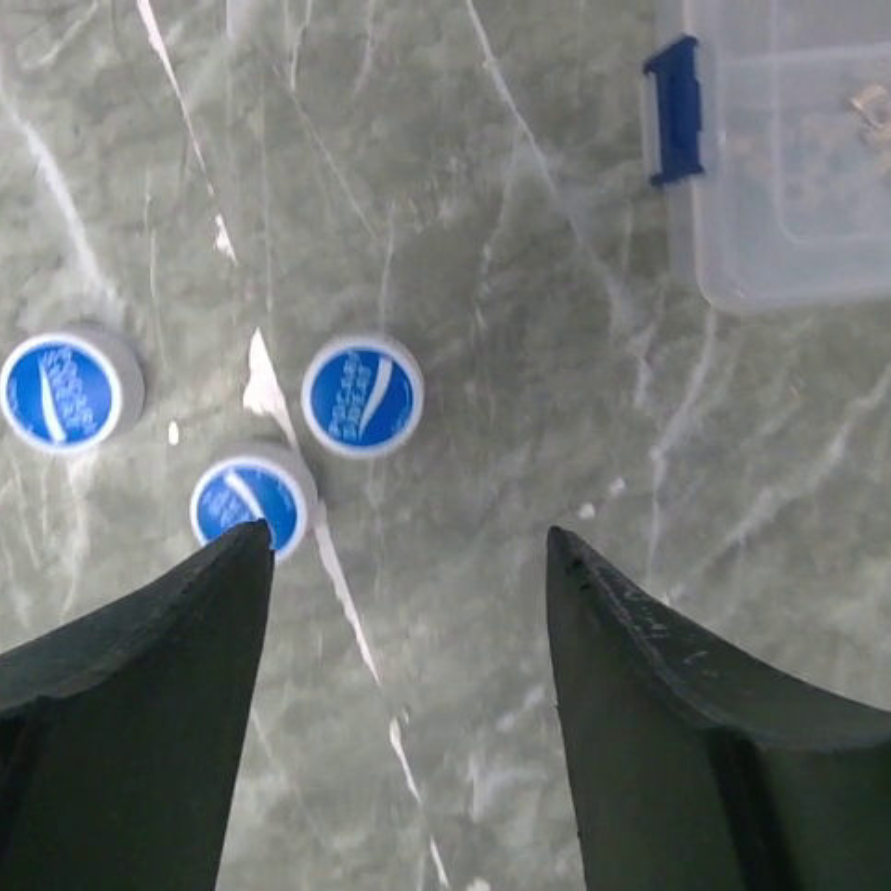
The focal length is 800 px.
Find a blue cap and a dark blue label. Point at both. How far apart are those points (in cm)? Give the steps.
Blue cap: pixel (249, 490), depth ≈ 19.6 cm
Dark blue label: pixel (58, 385), depth ≈ 18.8 cm
Offset in the image plane ≈ 5.0 cm
Depth offset = 19.6 − 18.8 = 0.8 cm
Straight-line distance = √(offset in the image plane² + depth offset²) = √(5.0² + 0.8²) = 5.1 cm
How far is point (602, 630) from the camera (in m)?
0.096
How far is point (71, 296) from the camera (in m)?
0.199
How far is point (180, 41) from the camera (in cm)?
18.8
